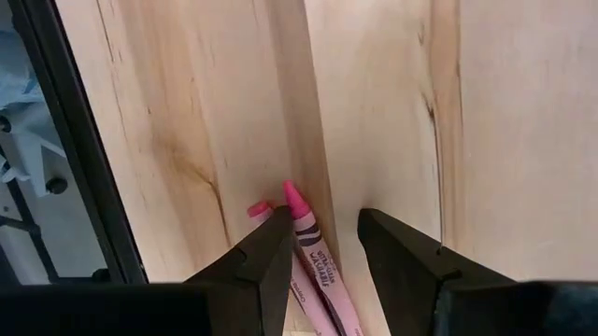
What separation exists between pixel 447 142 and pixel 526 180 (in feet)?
0.09

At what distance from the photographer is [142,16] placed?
101 millimetres

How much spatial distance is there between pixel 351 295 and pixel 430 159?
0.06m

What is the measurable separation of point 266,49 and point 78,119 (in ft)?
0.27

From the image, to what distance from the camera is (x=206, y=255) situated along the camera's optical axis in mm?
126

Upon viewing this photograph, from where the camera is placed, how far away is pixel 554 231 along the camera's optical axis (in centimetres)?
9.4

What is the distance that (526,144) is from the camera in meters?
0.09

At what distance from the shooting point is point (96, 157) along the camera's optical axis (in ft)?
0.40

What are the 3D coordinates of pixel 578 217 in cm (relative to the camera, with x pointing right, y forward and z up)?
(8.3, 9.1, -1.5)

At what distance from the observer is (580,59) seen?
0.08m

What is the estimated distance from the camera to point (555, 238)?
0.309 feet

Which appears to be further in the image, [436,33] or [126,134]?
[126,134]

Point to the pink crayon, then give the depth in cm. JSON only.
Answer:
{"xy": [318, 261], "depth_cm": 10.7}

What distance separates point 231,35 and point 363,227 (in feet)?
0.25

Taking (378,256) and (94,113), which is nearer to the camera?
(378,256)

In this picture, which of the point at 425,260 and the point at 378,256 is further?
the point at 378,256

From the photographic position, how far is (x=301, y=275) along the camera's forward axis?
0.11 m

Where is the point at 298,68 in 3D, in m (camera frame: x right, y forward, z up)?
(-0.002, 0.095, 0.031)
